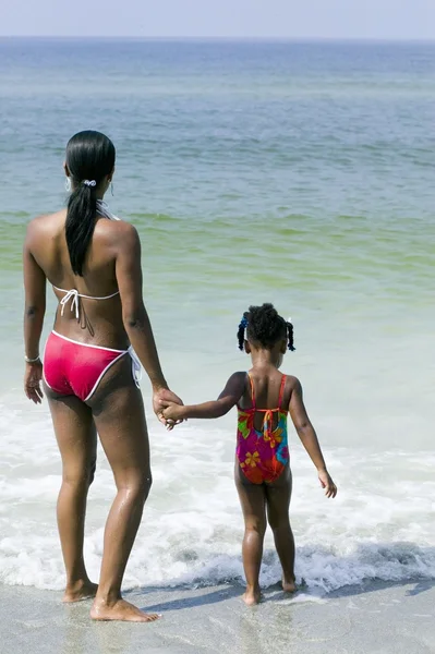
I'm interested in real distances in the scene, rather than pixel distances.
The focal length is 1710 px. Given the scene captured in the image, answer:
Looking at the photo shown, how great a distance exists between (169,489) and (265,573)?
183 centimetres

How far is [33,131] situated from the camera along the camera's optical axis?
1711 inches

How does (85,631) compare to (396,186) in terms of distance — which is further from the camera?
(396,186)

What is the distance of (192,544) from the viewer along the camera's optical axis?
7.68 meters

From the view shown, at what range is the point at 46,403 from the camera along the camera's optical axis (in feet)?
36.4

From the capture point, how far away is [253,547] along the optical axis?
6.54 meters

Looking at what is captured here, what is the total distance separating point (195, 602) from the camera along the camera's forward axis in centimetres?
671

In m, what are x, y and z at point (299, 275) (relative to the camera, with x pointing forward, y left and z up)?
(18.00, -0.86, 0.55)

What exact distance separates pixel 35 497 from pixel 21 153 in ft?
91.6

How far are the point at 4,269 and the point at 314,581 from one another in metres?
11.6

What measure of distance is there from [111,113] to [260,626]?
4936 centimetres

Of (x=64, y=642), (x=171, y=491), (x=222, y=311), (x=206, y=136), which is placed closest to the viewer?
(x=64, y=642)

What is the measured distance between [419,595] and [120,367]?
64.6 inches

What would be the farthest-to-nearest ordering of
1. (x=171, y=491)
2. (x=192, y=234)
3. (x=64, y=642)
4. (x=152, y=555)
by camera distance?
(x=192, y=234) → (x=171, y=491) → (x=152, y=555) → (x=64, y=642)

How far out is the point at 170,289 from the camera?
1667 cm

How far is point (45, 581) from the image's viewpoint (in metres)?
6.97

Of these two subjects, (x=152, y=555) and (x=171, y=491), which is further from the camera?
(x=171, y=491)

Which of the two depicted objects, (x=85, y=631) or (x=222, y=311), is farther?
(x=222, y=311)

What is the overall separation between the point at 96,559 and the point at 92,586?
0.74m

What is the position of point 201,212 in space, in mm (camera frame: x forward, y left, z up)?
(24898, 238, 1675)

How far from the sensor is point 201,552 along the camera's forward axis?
751 centimetres

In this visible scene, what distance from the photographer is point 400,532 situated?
7.96 metres

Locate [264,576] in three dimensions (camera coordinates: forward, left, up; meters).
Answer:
(7.06, -0.19, -1.03)
